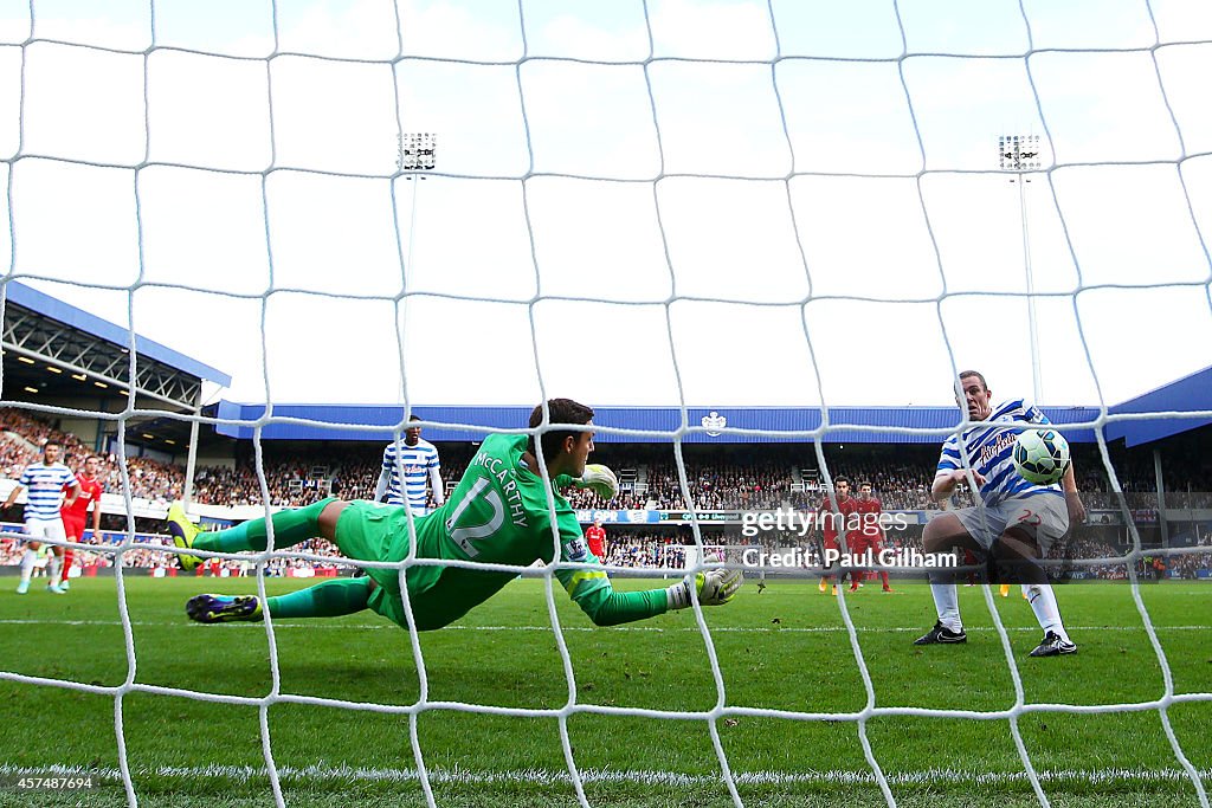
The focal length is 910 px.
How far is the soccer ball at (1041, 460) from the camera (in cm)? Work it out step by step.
Endpoints: (1012, 456), (1070, 457)
Physical size ≈ 25.6 cm
Apparent size = sqrt((1070 - 1012)^2 + (457 - 456)^2) = 58 px
Depth = focal length * physical size / apparent size = 910 * 25.6 / 58 = 401.7 cm
